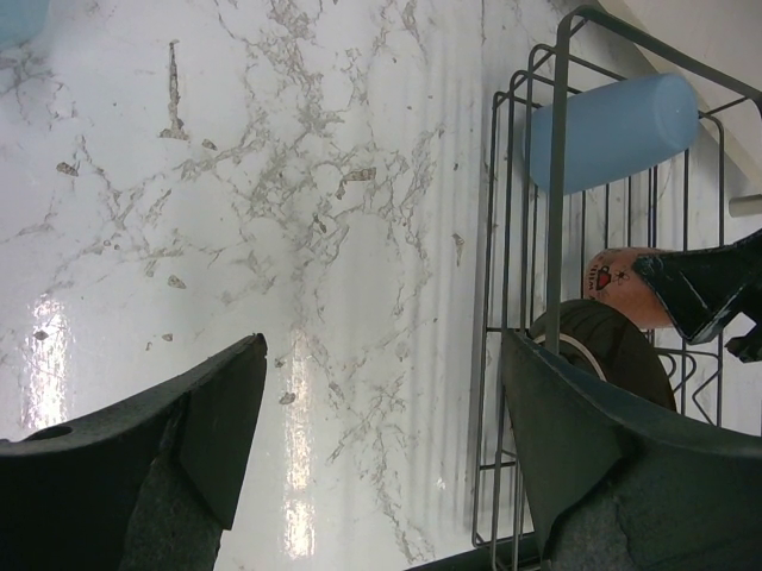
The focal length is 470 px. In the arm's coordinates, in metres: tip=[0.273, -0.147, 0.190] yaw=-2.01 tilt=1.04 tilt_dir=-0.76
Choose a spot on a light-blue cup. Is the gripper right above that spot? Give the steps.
Light-blue cup: at (27, 26)
Where the gripper would land: (260, 335)
Offset right in the picture ~ -0.130 m
Offset up in the picture ~ 0.171 m
Picture right, in the arm's axes = (cos(yaw), sin(yaw)) = (cos(-2.01), sin(-2.01)) = (-0.425, -0.905)
Picture up, in the arm's axes = (-sin(yaw), cos(yaw)) = (0.905, -0.425)
Move = offset right * picture right + offset up * picture up = -0.130 * (-0.425, -0.905) + 0.171 * (0.905, -0.425) = (0.210, 0.045) m
Goal = tip + move = (0.273, -0.147) + (0.210, 0.045) = (0.483, -0.102) m
Distance to move = sqrt(0.210**2 + 0.045**2) = 0.215 m
Lined up (within 0.02 m)? 0.215 >= 0.02, so no
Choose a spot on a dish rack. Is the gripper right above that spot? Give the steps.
Dish rack: at (532, 267)
Where the gripper would land: (260, 335)
Offset right in the picture ~ 0.238 m
Offset up in the picture ~ 0.057 m
Picture right, in the arm's axes = (cos(yaw), sin(yaw)) = (cos(-2.01), sin(-2.01)) = (-0.425, -0.905)
Picture up, in the arm's axes = (-sin(yaw), cos(yaw)) = (0.905, -0.425)
Move = offset right * picture right + offset up * picture up = 0.238 * (-0.425, -0.905) + 0.057 * (0.905, -0.425) = (-0.050, -0.240) m
Goal = tip + move = (0.273, -0.147) + (-0.050, -0.240) = (0.223, -0.387) m
Distance to move = sqrt((-0.050)**2 + (-0.240)**2) = 0.245 m
Lined up (within 0.02 m)? 0.245 >= 0.02, so no
